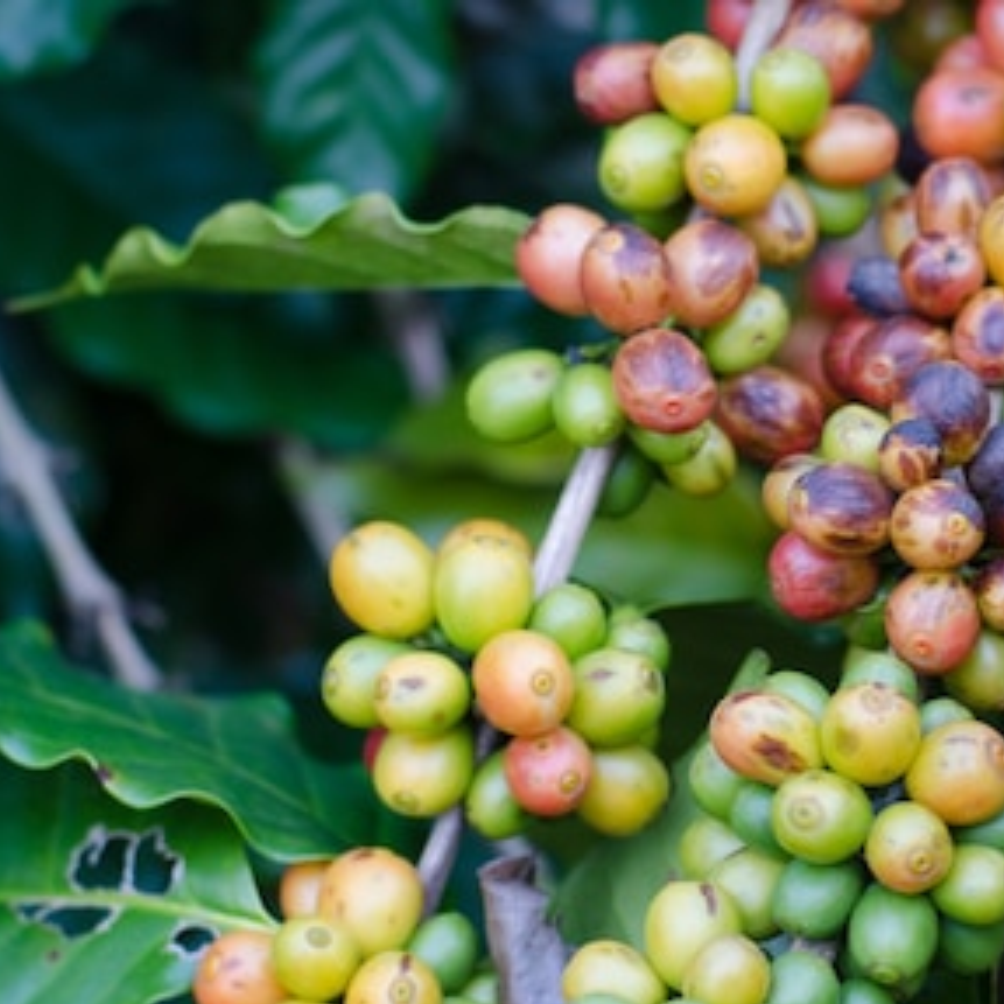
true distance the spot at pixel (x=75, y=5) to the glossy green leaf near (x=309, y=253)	12.4 cm
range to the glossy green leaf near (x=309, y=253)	50.6 cm
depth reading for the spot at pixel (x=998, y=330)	46.4 cm
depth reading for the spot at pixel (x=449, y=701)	45.7 cm
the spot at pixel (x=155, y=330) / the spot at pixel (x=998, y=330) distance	26.3 cm
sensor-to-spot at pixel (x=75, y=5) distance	60.1 cm
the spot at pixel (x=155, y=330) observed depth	67.3 cm
